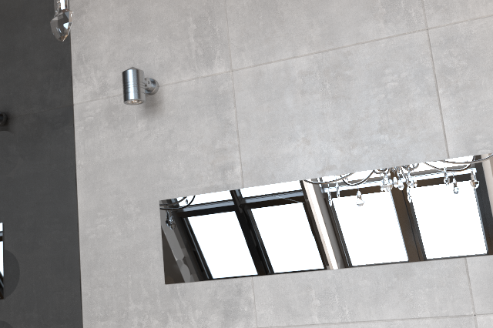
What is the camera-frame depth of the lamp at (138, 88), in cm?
316.8
